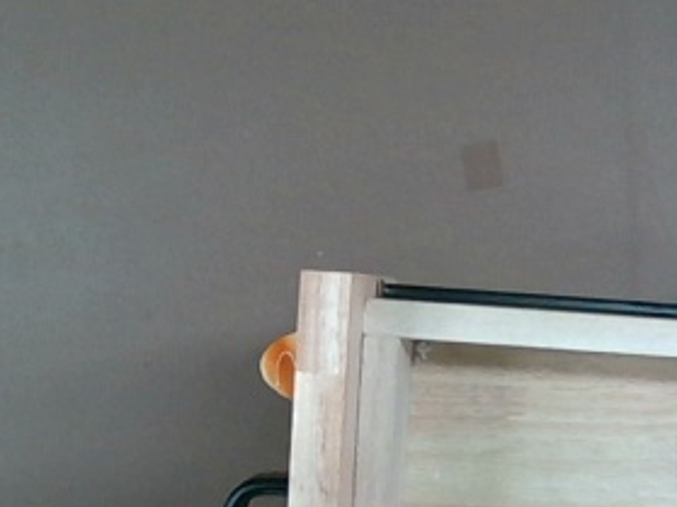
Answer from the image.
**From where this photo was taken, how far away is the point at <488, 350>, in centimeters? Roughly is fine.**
39

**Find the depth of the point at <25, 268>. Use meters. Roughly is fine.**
0.65

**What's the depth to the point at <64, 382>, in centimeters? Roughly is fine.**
64

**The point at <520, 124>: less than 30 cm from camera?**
Nope

